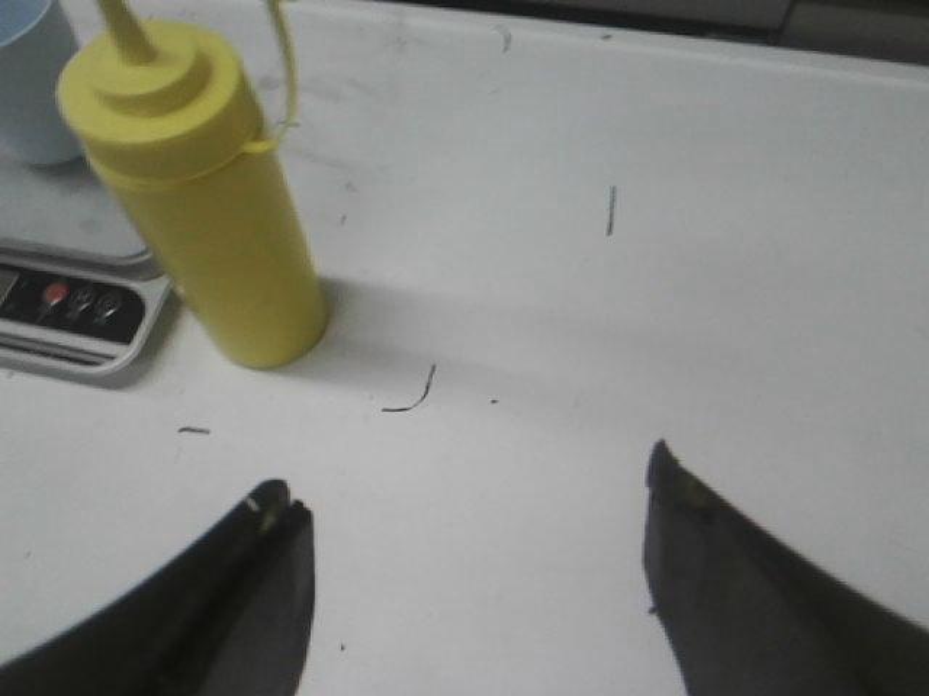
Camera frame vertical offset sign from the tool axis for the bottle: up
the bottle L/R of the jaws: left
gripper advance to level with the bottle: 15.8 centimetres
